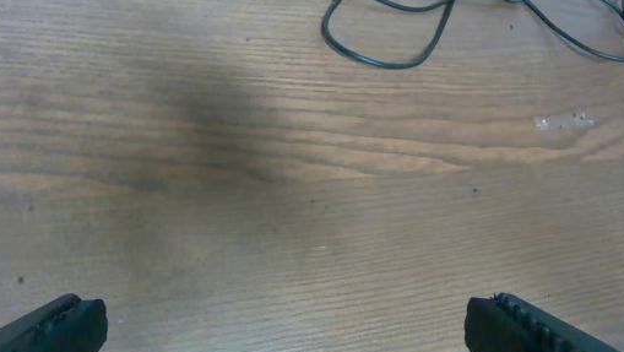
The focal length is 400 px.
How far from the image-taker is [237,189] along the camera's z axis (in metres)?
0.290

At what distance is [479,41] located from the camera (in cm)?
43.5

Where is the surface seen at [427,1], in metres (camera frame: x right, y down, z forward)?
(0.122, -0.185, 0.429)

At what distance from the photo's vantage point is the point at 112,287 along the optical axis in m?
0.242

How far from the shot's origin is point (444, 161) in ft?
1.190

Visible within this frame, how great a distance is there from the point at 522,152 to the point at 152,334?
0.363m

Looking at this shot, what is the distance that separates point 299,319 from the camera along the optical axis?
27.4 centimetres

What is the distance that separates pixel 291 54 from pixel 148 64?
4.69 inches

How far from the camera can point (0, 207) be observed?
0.235 metres

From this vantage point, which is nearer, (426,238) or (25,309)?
(25,309)

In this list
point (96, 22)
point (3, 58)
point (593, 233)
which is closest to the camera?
point (3, 58)

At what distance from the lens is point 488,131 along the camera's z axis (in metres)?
0.393

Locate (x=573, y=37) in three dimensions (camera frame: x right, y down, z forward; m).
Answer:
(0.312, -0.166, 0.492)

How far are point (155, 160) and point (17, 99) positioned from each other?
3.96 inches

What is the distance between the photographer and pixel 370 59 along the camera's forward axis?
1.230 feet

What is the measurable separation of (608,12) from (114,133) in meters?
0.615

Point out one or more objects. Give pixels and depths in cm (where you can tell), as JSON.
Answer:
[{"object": "cables", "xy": [391, 20]}, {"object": "pale scuff", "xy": [562, 118], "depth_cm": 43.5}]

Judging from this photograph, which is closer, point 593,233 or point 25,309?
point 25,309
